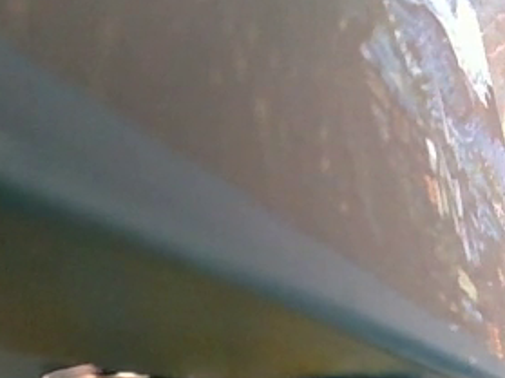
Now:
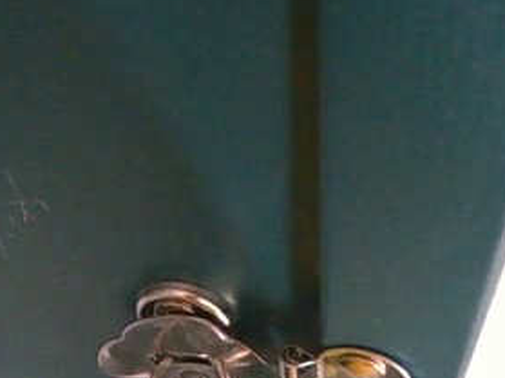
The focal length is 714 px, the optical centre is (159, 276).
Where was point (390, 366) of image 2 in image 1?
moved
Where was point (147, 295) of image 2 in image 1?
moved
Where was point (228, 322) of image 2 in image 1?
moved
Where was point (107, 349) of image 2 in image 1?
moved
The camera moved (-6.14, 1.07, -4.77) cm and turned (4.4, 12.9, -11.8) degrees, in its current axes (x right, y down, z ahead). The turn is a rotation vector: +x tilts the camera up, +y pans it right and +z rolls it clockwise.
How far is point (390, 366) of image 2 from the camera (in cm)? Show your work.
Match in image 1: it moved, so can't triangulate
Estimated depth ≈ 7.3 cm
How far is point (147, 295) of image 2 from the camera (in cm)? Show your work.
Match in image 1: it moved, so can't triangulate
Estimated depth ≈ 7.9 cm
